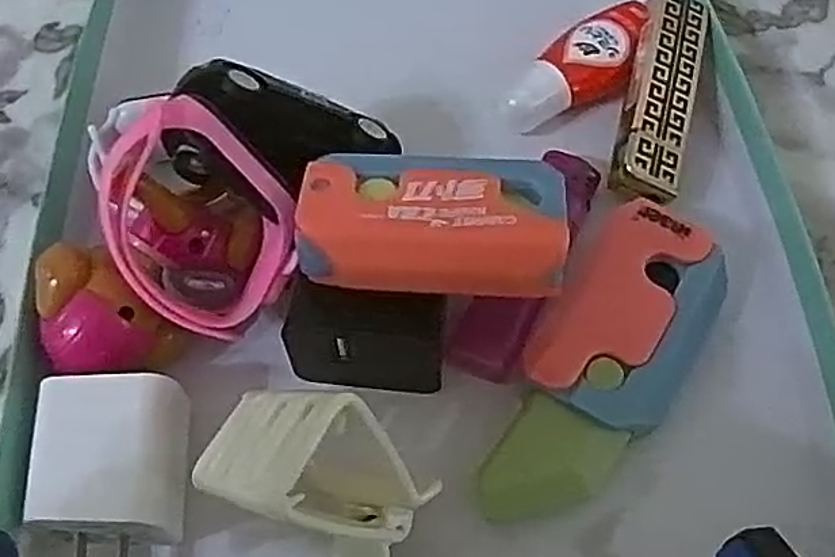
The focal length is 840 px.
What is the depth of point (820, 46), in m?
0.302
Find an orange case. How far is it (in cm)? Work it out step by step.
Position in the image: (433, 225)
Endpoints: (296, 222), (572, 231)
Span in the image = √((572 − 296)² + (231 − 222)²) = 276 px
Actual span ≈ 7.0 cm
Depth = focal length × actual span / span in the image = 840 × 7.0 / 276 = 21.3 cm
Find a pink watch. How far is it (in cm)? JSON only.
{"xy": [196, 225], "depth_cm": 23.8}
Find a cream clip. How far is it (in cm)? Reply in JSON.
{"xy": [311, 462], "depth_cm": 18.0}
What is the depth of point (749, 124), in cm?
25.3
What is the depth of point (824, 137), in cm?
27.7
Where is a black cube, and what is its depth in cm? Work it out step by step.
Position in the image: (362, 343)
Endpoints: (283, 326), (445, 349)
Span in the image = √((445 − 283)² + (349 − 326)²) = 164 px
Actual span ≈ 4.4 cm
Depth = focal length × actual span / span in the image = 840 × 4.4 / 164 = 22.5 cm
